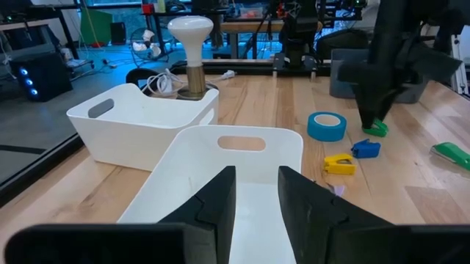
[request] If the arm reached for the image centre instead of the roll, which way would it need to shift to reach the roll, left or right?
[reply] Right
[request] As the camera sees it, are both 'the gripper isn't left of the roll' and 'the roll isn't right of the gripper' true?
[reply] No
